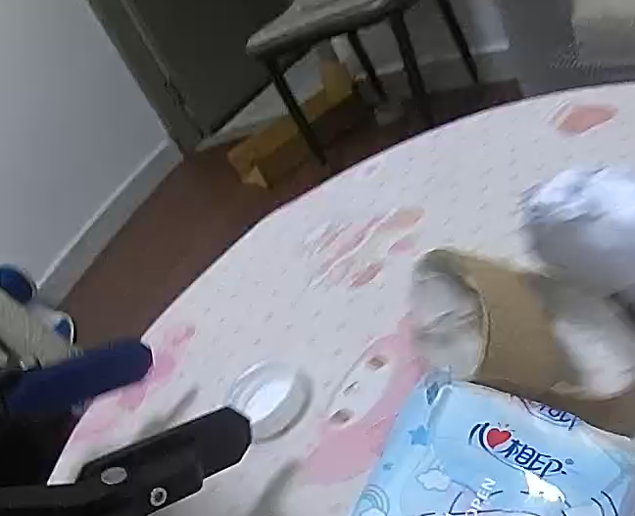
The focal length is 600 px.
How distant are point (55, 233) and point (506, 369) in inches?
84.32

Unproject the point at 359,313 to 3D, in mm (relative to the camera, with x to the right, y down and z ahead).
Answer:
(16, 21, 227)

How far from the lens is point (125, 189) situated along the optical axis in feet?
7.370

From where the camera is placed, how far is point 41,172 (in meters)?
1.985

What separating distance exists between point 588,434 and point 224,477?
13.3cm

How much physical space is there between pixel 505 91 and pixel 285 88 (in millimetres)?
591

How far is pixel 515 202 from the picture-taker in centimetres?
23.6

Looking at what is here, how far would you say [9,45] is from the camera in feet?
6.051

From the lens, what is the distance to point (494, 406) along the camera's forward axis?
4.33 inches

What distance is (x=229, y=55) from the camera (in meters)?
2.586

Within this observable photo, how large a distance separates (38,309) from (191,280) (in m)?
0.696

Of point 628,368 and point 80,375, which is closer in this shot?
point 628,368

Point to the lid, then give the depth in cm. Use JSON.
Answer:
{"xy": [269, 394], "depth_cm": 21.6}

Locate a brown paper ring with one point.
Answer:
[520, 336]

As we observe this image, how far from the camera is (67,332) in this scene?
1.696 meters

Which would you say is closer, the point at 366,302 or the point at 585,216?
the point at 585,216

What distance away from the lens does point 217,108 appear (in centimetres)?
255.5

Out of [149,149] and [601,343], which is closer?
[601,343]

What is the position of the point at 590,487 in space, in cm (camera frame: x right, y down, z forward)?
(4.9, 4.1, 9.5)
